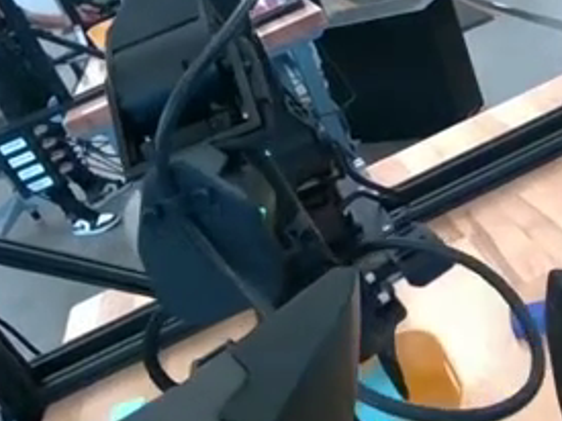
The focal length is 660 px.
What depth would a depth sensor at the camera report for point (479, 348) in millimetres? Approx. 519mm
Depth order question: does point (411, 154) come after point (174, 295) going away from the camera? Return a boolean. True
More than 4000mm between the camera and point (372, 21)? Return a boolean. False
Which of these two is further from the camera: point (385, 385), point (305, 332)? Point (385, 385)
